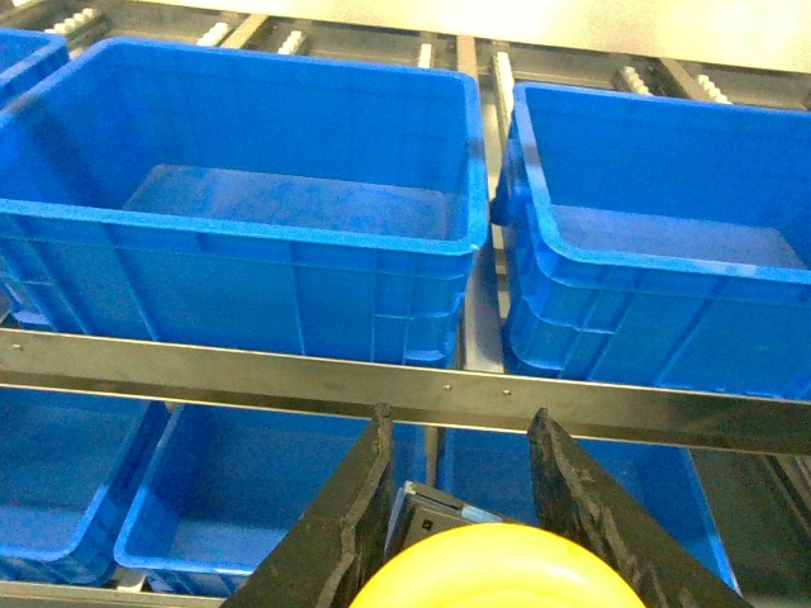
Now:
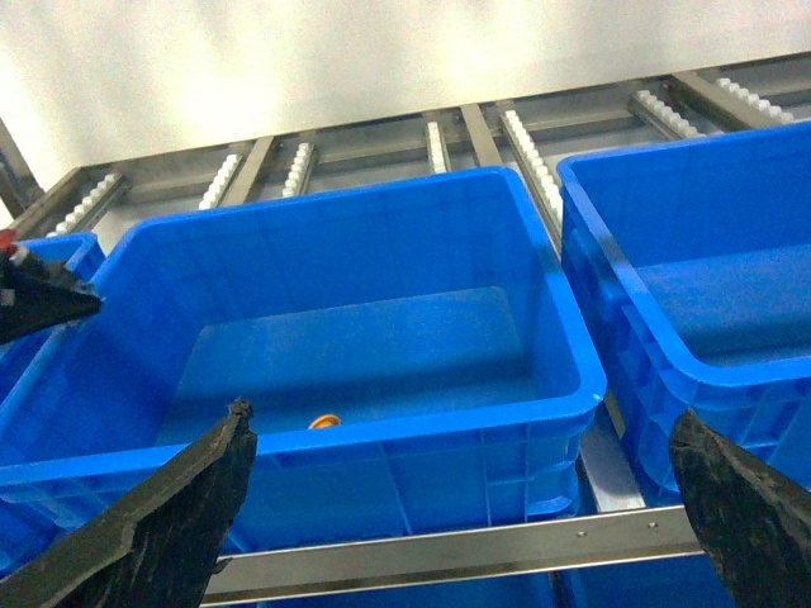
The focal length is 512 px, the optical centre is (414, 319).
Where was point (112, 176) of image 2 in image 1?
[91, 11]
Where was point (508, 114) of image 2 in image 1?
[500, 55]
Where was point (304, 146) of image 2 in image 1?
[297, 34]
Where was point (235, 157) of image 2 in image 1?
[224, 26]
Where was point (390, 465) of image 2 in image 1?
[294, 274]
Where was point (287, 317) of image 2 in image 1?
[240, 174]
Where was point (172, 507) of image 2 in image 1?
on the gripper
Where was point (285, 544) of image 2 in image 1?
[192, 343]
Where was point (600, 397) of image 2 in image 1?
[477, 247]
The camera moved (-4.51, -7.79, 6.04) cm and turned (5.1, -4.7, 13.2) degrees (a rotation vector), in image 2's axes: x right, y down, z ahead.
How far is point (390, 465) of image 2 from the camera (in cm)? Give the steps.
Same point in image 1: (294, 274)
Lens distortion: small
Without the rotation = (294, 274) rotated by (-5.1, 4.7, -13.2) degrees = (336, 343)
Shift in y = 343 − 465 = -122 px
Pixels from centre = 343 − 319 = 24 px
Depth = (focal length × move down − pixels from centre × move ahead) ÷ shift = (512 × (-7.79) − 24 × 6.04) ÷ (-122) = (-3988.48 − 144.96) ÷ (-122) = -4133.44 ÷ (-122) = 33.9 cm
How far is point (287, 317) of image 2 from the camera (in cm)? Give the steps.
Same point in image 1: (240, 174)
Lens distortion: small
Without the rotation = (240, 174) rotated by (-5.1, 4.7, -13.2) degrees = (266, 261)
Shift in y = 261 − 317 = -56 px
Pixels from centre = 261 − 319 = -58 px
Depth = (focal length × move down − pixels from centre × move ahead) ÷ shift = (512 × (-7.79) − (-58) × 6.04) ÷ (-56) = (-3988.48 − (-350.32)) ÷ (-56) = -3638.16 ÷ (-56) = 65.0 cm
